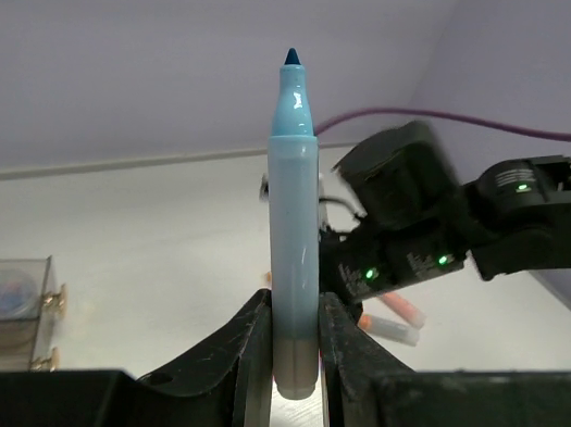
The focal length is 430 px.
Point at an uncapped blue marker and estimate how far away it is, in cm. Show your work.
Position in the image: (292, 192)
Endpoints: (270, 223), (318, 223)
Size in pixels = 318 - 270 = 48 px
Physical size ≈ 1.4 cm
Distance = focal length * physical size / size in pixels = 430 * 1.4 / 48 = 12.5 cm
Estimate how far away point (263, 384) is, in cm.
7.9
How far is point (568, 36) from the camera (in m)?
0.730
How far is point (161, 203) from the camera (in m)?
0.650
